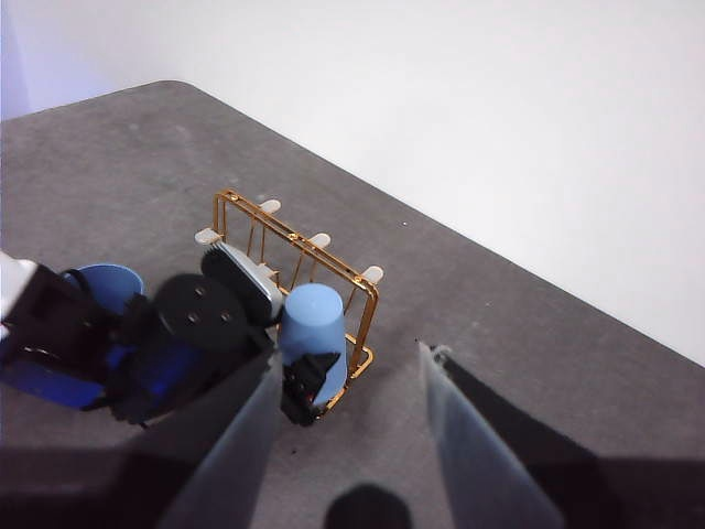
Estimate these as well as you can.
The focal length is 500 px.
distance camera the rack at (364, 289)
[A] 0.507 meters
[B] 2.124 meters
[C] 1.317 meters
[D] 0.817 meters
[A]
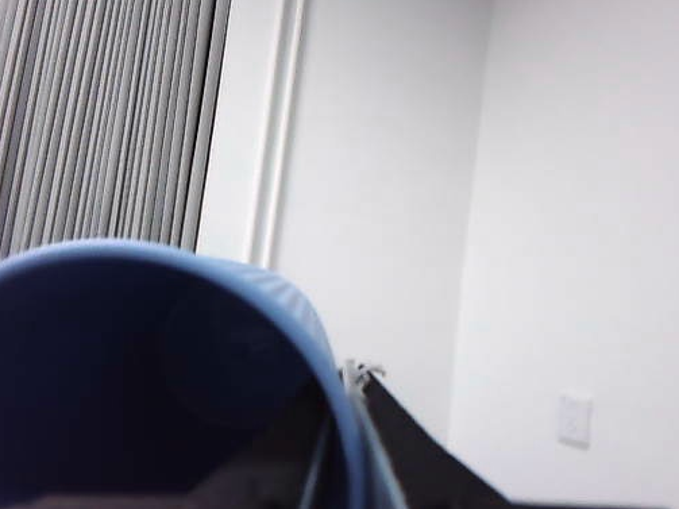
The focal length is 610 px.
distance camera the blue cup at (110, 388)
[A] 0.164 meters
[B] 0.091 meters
[A]
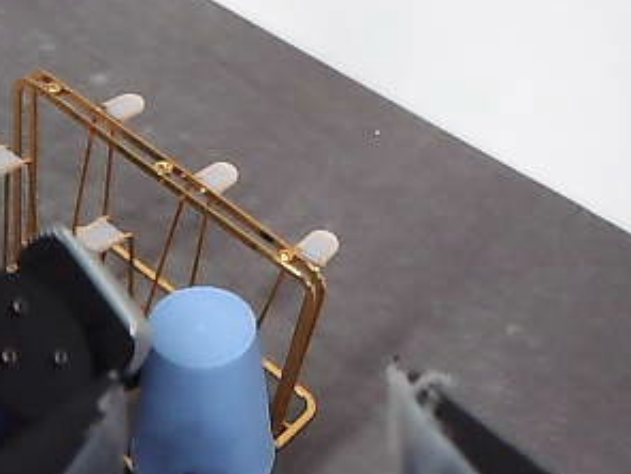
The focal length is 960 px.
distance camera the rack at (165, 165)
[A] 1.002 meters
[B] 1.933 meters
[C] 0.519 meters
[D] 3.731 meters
[C]
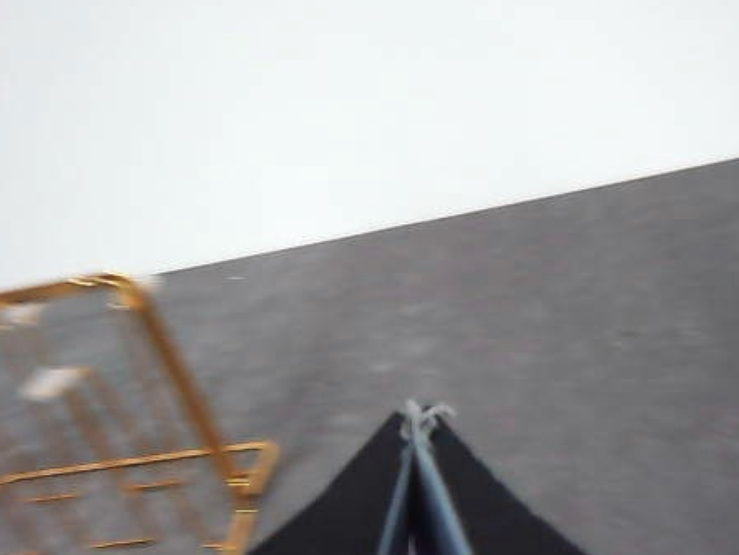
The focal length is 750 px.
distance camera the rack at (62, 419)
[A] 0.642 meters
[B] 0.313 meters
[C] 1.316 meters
[A]
